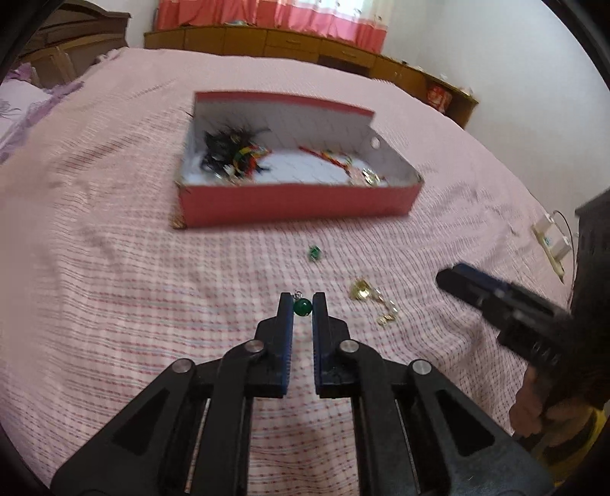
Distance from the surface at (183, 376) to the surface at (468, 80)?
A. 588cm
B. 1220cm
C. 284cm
C. 284cm
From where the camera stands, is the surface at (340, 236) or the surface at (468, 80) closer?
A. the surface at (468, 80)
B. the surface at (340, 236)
B. the surface at (340, 236)
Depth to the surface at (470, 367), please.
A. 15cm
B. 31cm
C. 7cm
A. 15cm
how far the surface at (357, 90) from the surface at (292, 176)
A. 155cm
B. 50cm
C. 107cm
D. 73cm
D. 73cm
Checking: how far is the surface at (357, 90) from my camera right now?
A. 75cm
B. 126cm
A. 75cm
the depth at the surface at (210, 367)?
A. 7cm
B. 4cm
A. 7cm
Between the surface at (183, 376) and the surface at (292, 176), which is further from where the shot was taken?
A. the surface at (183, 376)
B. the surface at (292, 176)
B. the surface at (292, 176)
